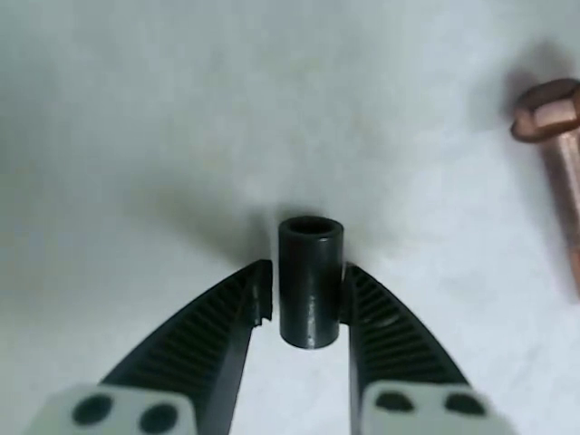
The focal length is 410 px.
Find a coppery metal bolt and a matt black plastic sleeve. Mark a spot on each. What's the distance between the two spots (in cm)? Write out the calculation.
Coppery metal bolt: pixel (546, 107), depth ≈ 9.8 cm
Matt black plastic sleeve: pixel (309, 282), depth ≈ 11.3 cm
Difference in the image plane ≈ 7.1 cm
Depth difference = 11.3 - 9.8 = 1.5 cm
Distance = sqrt(difference in the image plane^2 + depth difference^2) = sqrt(7.1^2 + 1.5^2) = 7.3 cm
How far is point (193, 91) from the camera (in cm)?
10.7
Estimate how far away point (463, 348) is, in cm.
13.4
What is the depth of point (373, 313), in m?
0.102
